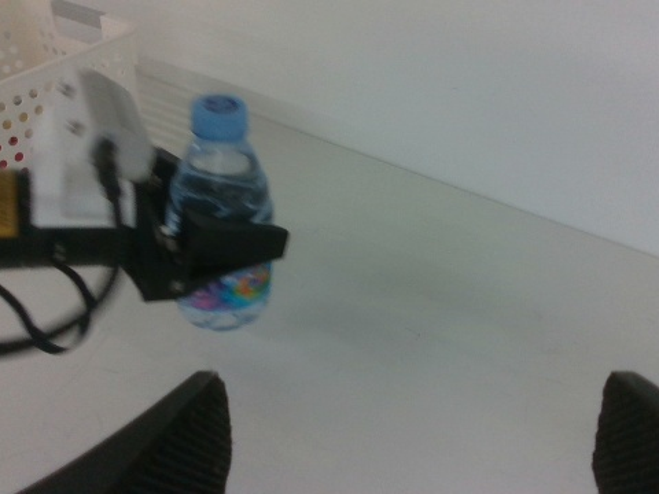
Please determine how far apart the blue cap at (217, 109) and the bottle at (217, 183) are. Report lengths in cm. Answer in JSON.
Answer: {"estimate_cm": 4.1}
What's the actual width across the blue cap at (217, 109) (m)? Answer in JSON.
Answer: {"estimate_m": 0.030}
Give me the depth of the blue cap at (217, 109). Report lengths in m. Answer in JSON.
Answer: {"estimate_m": 0.348}
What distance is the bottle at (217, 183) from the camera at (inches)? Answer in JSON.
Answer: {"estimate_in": 13.9}
